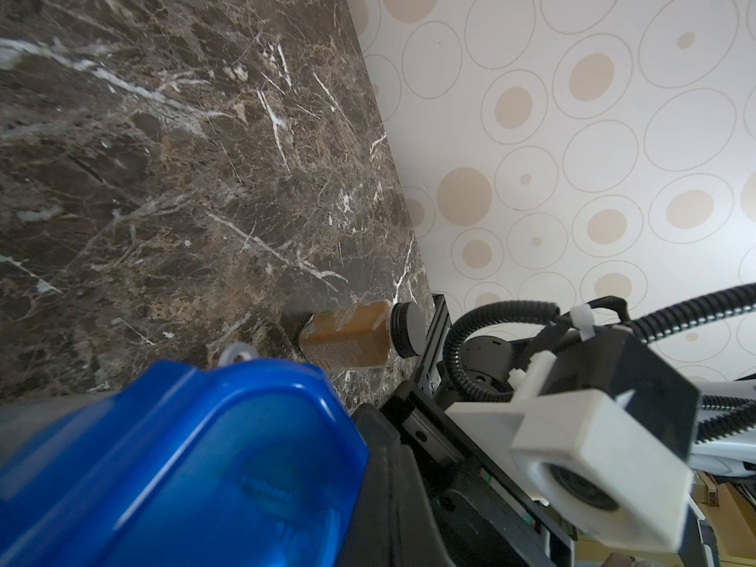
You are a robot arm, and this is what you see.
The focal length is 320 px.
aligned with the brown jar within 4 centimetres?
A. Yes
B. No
B
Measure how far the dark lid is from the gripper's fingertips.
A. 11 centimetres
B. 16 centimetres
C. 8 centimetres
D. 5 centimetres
B
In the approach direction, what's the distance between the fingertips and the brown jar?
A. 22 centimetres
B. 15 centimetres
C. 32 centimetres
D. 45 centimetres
B
